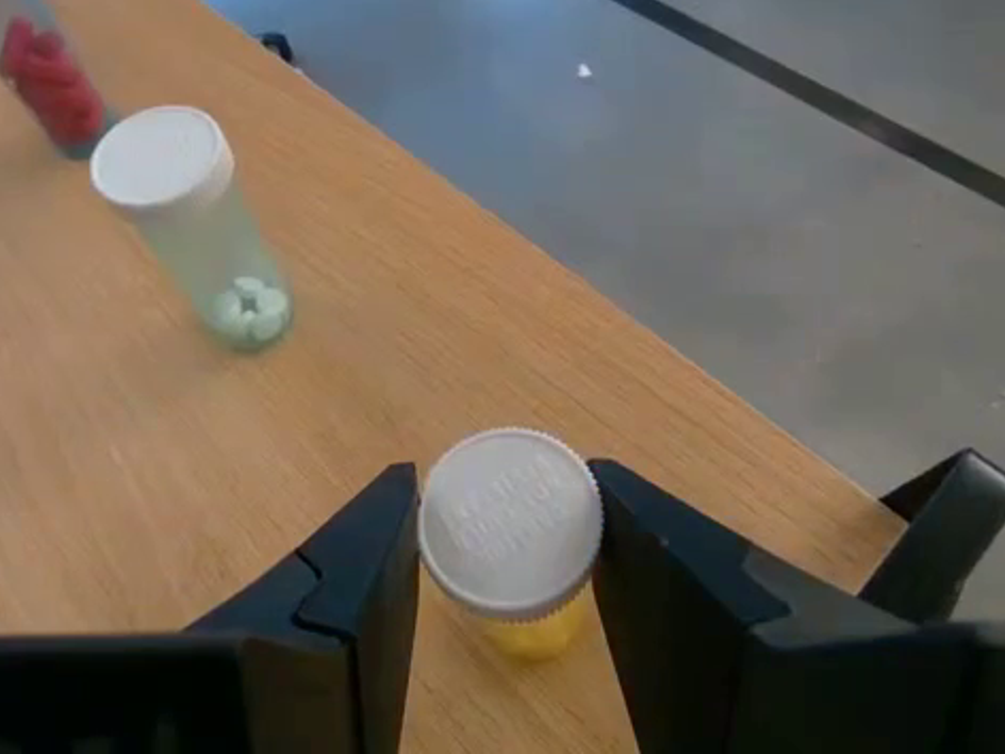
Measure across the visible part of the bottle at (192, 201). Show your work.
True size: about 6.3 cm
Endpoints: (125, 117), (290, 323)
Size in the image = sqrt((290 - 125)^2 + (323 - 117)^2) = 264 px
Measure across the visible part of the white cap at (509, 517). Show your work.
True size: about 2.7 cm
Endpoints: (509, 429), (509, 618)
Size in the image = 618 - 429 = 189 px
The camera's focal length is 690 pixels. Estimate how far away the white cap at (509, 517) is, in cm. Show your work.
Depth = focal length * true size / size in the image = 690 * 2.7 / 189 = 9.9 cm
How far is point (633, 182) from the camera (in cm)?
145.3
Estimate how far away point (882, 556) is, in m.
0.147
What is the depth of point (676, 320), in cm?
130.1
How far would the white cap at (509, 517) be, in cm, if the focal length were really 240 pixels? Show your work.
Depth = focal length * true size / size in the image = 240 * 2.7 / 189 = 3.4 cm
